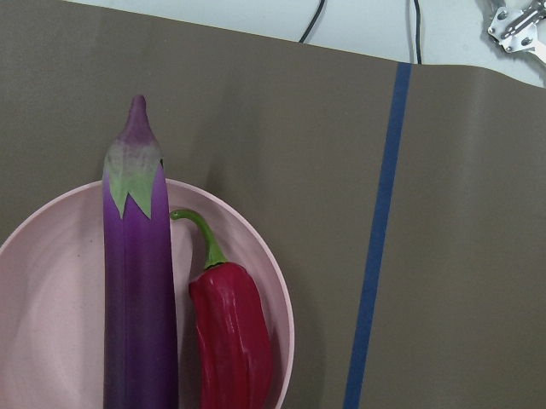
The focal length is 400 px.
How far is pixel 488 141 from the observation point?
0.926 ft

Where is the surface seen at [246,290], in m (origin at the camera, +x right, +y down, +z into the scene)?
(-0.016, 0.050, 0.235)

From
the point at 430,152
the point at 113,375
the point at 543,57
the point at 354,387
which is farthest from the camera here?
the point at 543,57

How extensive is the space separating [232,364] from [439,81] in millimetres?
240

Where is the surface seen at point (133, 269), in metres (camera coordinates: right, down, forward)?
(-0.075, 0.034, 0.212)

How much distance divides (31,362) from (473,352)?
291 mm

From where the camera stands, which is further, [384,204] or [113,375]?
[384,204]

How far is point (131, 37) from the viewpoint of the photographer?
0.974ft

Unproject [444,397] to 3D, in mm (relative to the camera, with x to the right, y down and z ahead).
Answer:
(113, 127, 261)

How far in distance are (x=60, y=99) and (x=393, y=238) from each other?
0.261m

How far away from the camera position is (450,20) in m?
0.400

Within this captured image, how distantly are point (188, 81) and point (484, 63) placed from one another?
296mm

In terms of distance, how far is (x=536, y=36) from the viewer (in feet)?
1.269

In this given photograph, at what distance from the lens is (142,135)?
219 millimetres

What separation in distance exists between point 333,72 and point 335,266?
5.59 inches

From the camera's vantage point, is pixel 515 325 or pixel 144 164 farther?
pixel 515 325

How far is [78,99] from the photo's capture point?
0.952 ft

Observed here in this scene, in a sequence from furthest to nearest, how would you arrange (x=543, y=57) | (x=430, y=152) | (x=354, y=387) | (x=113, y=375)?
(x=543, y=57) > (x=430, y=152) > (x=354, y=387) > (x=113, y=375)

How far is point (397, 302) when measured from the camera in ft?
0.882

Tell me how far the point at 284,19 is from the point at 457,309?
31.4cm

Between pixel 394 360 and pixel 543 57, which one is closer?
pixel 394 360

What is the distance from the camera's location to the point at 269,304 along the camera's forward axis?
251 mm

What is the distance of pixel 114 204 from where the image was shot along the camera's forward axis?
0.211m
